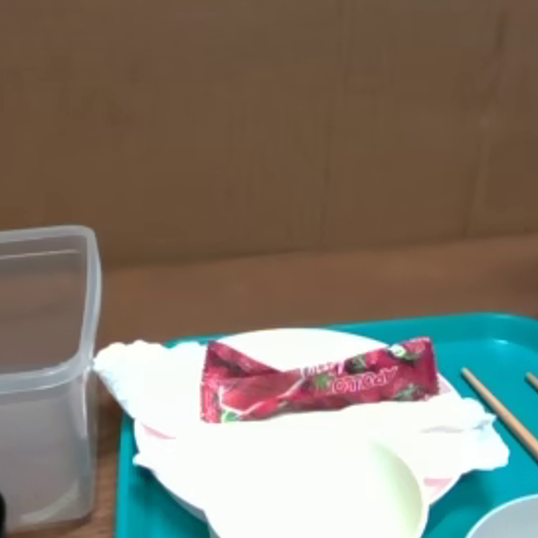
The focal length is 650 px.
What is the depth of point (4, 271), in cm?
42.9
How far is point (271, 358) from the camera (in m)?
0.42
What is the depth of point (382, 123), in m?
0.58
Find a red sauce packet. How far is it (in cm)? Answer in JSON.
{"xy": [250, 392], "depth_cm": 37.1}
